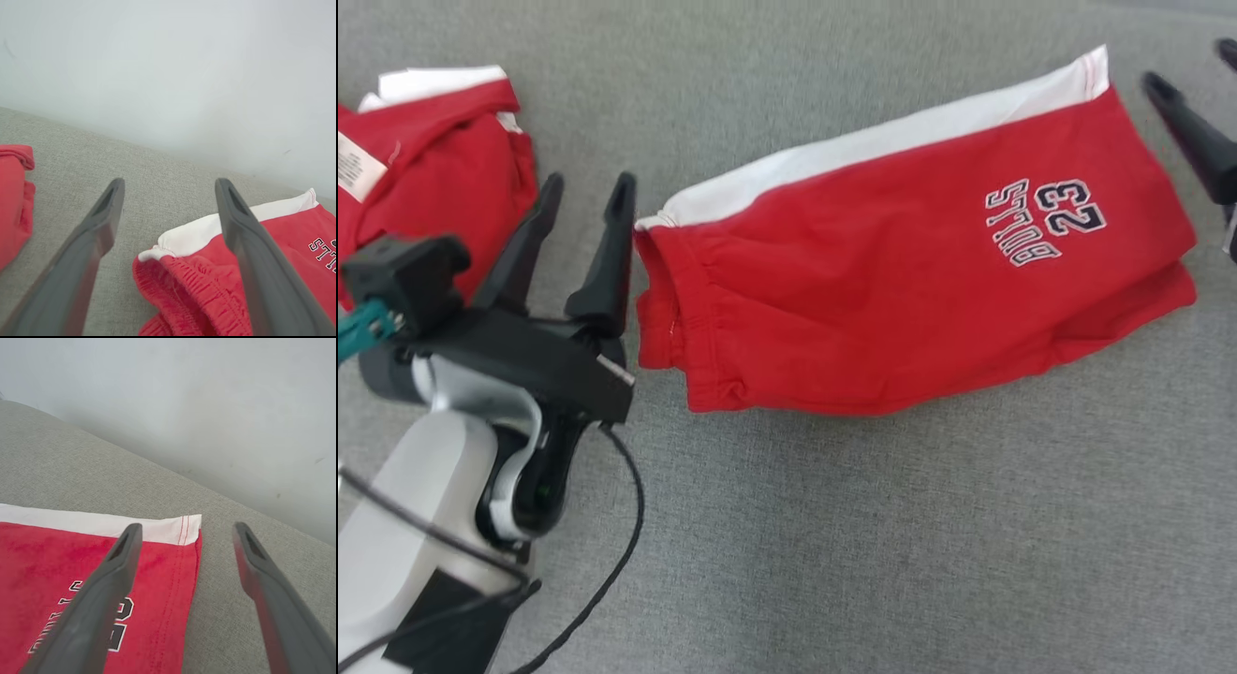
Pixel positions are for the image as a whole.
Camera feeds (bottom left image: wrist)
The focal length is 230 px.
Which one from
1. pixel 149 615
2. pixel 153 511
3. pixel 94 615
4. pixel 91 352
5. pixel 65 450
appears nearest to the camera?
pixel 94 615

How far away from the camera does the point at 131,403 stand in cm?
42.7

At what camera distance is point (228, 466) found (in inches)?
14.75

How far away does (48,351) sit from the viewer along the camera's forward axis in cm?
48.7

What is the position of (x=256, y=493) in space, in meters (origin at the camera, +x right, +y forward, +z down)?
(0.149, 0.375, -0.020)

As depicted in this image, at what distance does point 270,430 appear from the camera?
0.927 feet

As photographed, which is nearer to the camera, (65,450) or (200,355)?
(200,355)

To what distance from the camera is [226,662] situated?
153mm

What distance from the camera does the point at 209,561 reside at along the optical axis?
0.670ft

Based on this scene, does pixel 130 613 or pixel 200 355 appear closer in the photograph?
pixel 130 613

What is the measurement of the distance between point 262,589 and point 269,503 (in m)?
0.33

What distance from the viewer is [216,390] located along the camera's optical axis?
29.6 cm

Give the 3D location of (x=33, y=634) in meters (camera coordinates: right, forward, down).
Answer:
(-0.094, 0.166, 0.090)

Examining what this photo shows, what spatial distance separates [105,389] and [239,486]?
31.7 cm

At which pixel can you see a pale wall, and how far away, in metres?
(269, 407), 0.264 metres

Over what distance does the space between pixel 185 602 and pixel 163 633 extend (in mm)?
27

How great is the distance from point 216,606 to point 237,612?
17mm

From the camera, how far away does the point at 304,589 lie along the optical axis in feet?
0.60
